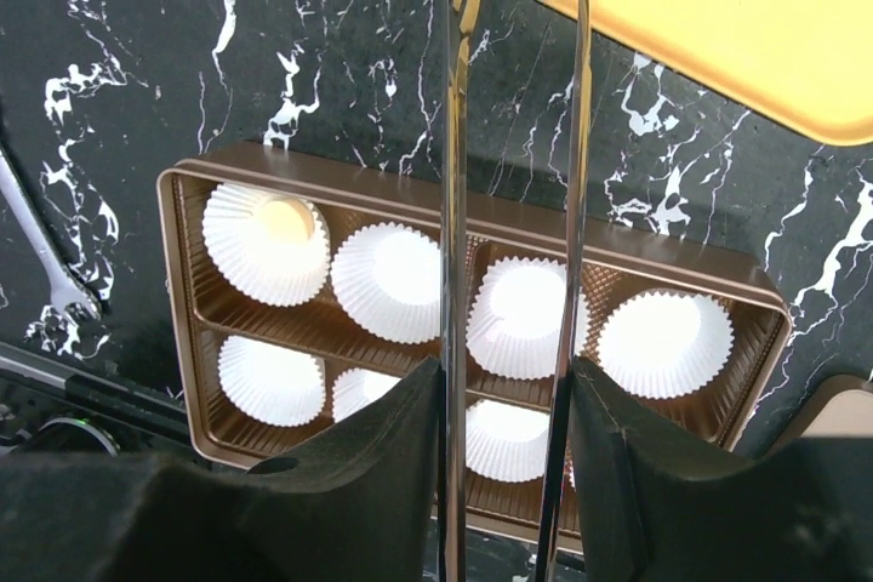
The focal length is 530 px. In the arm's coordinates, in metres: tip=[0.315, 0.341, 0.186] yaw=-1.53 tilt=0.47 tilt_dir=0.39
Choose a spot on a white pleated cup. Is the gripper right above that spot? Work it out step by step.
White pleated cup: pixel (667, 334)
Where the gripper would land: (546, 235)
Offset right in the picture ≈ 0.067 m
Offset up in the picture ≈ -0.060 m
Picture right, in the arm's axes = (cos(yaw), sin(yaw)) = (cos(-1.53), sin(-1.53)) = (0.041, -0.999)
Picture up, in the arm's axes = (-sin(yaw), cos(yaw)) = (0.999, 0.041)
Move = offset right × picture right + offset up × picture up = 0.067 × (0.041, -0.999) + (-0.060) × (0.999, 0.041) = (-0.057, -0.069) m
Goal = tip + move = (0.315, 0.341) + (-0.057, -0.069) = (0.258, 0.272) m
Distance to move = √((-0.057)² + (-0.069)²) = 0.089 m
Lined up (within 0.02 m)? 0.089 ≥ 0.02, so no
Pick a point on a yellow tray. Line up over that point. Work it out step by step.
Yellow tray: pixel (838, 66)
Where the gripper would land: (546, 235)
Offset right in the picture ≈ 0.131 m
Offset up in the picture ≈ 0.077 m
Picture right, in the arm's axes = (cos(yaw), sin(yaw)) = (cos(-1.53), sin(-1.53)) = (0.041, -0.999)
Picture up, in the arm's axes = (-sin(yaw), cos(yaw)) = (0.999, 0.041)
Move = offset right × picture right + offset up × picture up = 0.131 × (0.041, -0.999) + 0.077 × (0.999, 0.041) = (0.082, -0.128) m
Goal = tip + move = (0.315, 0.341) + (0.082, -0.128) = (0.397, 0.213) m
Distance to move = √(0.082² + (-0.128)²) = 0.152 m
Lined up before the move (within 0.02 m)? 0.152 ≥ 0.02, so no
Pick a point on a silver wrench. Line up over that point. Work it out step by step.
Silver wrench: pixel (74, 297)
Where the gripper would land: (546, 235)
Offset right in the picture ≈ -0.338 m
Offset up in the picture ≈ -0.075 m
Picture right, in the arm's axes = (cos(yaw), sin(yaw)) = (cos(-1.53), sin(-1.53)) = (0.041, -0.999)
Picture up, in the arm's axes = (-sin(yaw), cos(yaw)) = (0.999, 0.041)
Move = offset right × picture right + offset up × picture up = -0.338 × (0.041, -0.999) + (-0.075) × (0.999, 0.041) = (-0.089, 0.335) m
Goal = tip + move = (0.315, 0.341) + (-0.089, 0.335) = (0.226, 0.676) m
Distance to move = √((-0.089)² + 0.335²) = 0.347 m
Lined up before the move (within 0.02 m)? 0.347 ≥ 0.02, so no
